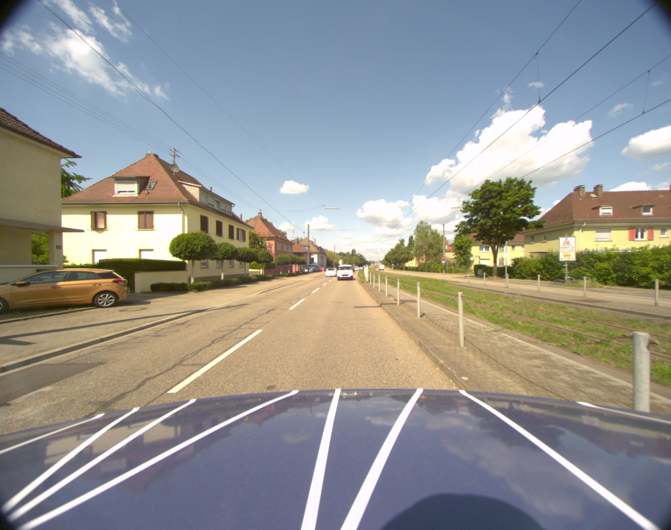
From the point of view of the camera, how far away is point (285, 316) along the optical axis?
8395 millimetres

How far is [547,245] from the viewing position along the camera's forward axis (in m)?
31.4

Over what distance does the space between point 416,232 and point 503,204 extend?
168 ft

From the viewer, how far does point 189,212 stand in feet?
65.4

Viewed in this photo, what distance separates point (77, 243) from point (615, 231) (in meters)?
53.1

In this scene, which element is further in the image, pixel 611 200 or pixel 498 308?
pixel 611 200

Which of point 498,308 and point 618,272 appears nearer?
point 498,308

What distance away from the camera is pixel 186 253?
606 inches

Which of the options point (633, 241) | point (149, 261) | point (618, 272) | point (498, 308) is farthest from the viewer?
point (633, 241)

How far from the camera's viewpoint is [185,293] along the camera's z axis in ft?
49.2

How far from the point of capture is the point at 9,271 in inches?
367

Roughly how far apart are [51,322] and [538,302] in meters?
18.5

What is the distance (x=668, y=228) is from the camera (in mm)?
26468

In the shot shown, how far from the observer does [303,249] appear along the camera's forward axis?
65.6m

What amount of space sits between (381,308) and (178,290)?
12858 millimetres

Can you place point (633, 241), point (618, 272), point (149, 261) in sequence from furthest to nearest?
point (633, 241) → point (618, 272) → point (149, 261)

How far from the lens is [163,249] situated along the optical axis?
19543mm

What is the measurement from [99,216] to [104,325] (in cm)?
1818

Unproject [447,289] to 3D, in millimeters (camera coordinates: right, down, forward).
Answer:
(8508, 1844, 18195)

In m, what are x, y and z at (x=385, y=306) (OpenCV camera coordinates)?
(1.95, 1.62, 9.33)

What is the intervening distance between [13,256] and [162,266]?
666 centimetres

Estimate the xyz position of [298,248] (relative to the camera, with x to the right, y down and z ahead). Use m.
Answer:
(-10.11, -4.54, 66.27)

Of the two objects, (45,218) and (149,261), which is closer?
(45,218)
